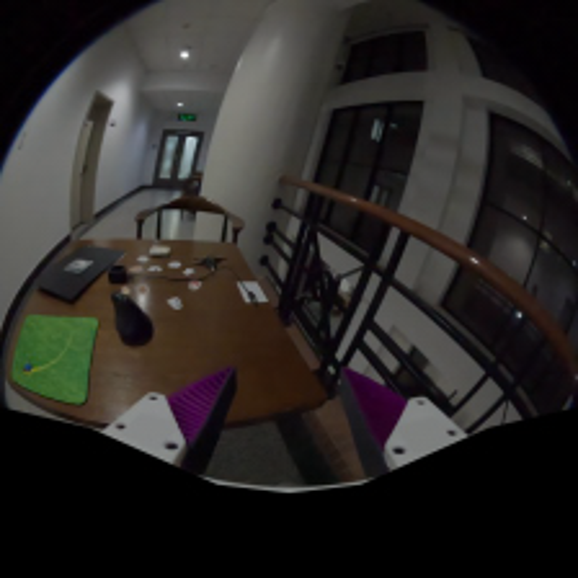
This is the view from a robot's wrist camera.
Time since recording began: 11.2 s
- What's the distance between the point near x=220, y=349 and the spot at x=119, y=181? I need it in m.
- roughly 5.28 m
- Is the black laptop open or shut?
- shut
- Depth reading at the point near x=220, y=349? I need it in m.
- roughly 0.38 m
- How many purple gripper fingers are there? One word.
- two
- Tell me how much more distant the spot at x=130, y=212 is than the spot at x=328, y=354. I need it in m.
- roughly 2.18 m
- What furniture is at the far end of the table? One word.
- chair
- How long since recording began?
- 11.2 s
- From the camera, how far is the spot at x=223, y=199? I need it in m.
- roughly 1.57 m
